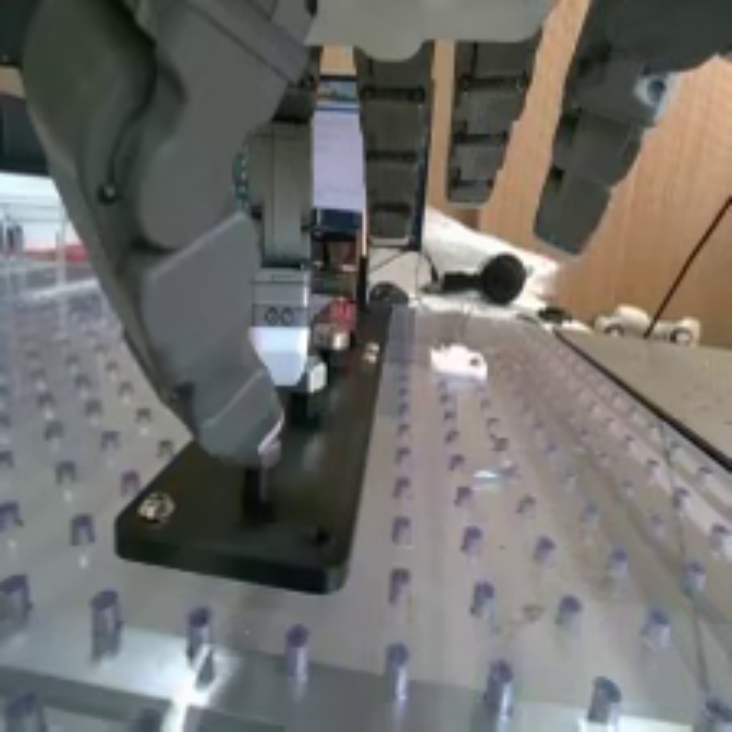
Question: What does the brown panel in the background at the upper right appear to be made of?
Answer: It appears to be made of wood.

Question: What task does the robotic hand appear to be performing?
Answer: Manipulating a small part on a board

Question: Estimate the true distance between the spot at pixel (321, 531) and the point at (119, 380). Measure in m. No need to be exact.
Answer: A straight line from the spot at pixel (321, 531) to the point at (119, 380) would be 0.17 m long.

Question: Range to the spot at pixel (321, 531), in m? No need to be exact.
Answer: The estimated depth of the spot at pixel (321, 531) from the camera is 0.14 m.

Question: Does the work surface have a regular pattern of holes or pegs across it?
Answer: Yes, it does.

